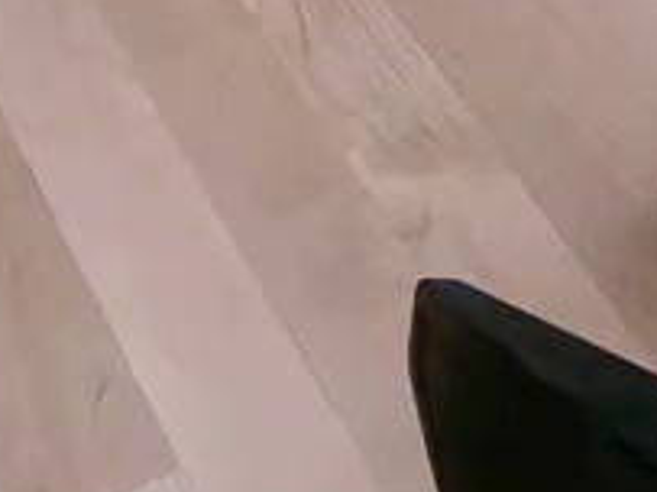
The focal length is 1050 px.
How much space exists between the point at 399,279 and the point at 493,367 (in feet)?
0.790

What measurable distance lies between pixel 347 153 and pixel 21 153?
4.15 inches

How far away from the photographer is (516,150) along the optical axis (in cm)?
36.4

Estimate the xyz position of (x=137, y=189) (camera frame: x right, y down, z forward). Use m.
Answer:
(-0.060, -0.017, 0.327)

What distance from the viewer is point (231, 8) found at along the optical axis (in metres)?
0.362

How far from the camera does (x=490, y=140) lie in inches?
14.33

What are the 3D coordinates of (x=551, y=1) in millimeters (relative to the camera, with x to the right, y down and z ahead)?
(76, -87, 393)

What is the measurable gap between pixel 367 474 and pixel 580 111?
0.479ft

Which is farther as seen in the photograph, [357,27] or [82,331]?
[357,27]

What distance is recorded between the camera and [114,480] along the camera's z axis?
29.1 cm

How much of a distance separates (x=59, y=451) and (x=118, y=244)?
2.55 inches

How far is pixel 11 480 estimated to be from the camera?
0.283 metres

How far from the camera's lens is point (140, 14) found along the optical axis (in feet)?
1.159

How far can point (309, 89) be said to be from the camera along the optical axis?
356 mm

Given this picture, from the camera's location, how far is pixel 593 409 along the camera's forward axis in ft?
0.276

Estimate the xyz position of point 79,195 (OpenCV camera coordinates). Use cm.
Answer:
(-7.7, -1.5, 32.1)

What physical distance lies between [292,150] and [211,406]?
0.088 meters

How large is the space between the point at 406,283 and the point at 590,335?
55 millimetres

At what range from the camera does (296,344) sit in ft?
1.047
